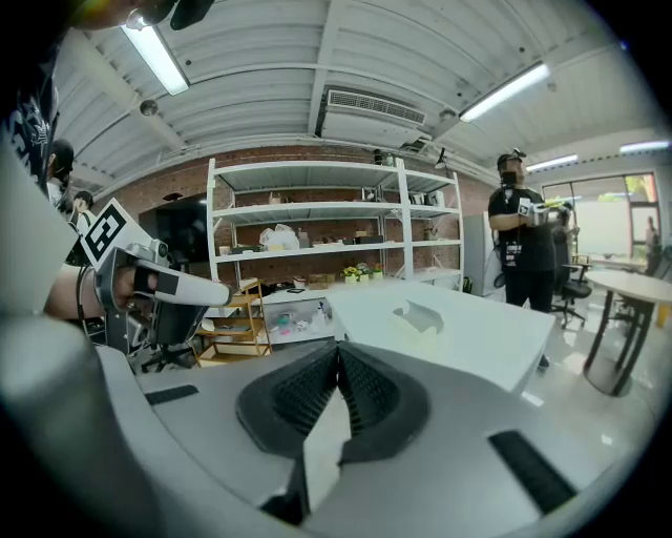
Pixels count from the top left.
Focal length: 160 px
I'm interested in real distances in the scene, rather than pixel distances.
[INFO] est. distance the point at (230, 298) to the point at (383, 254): 7.3 feet
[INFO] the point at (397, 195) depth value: 7.4 feet
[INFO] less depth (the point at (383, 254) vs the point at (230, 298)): the point at (230, 298)
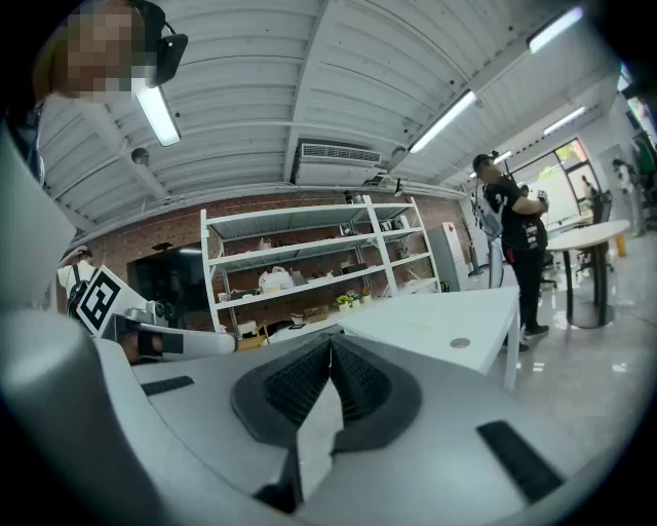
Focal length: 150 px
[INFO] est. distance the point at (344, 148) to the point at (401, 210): 4.5 feet
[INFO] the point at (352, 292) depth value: 6.6 feet
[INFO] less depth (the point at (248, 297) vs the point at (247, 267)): the point at (248, 297)
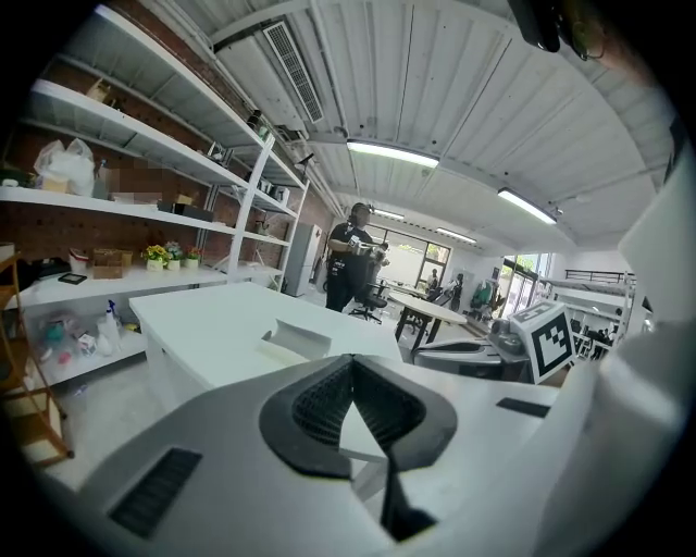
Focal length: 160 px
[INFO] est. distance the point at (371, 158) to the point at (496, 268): 17.9 feet
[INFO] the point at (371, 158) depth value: 8.2 feet
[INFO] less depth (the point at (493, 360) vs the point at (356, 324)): the point at (493, 360)
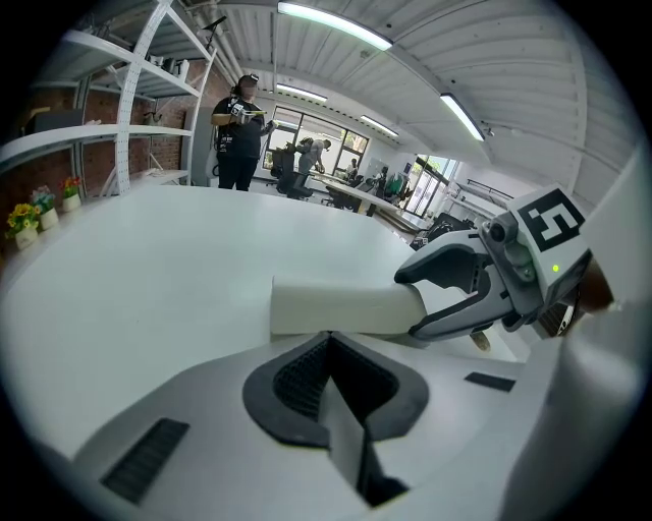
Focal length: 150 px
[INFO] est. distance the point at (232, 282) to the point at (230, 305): 0.1 feet
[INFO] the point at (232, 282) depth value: 0.5 feet
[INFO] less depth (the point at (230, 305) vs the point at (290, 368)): the point at (290, 368)
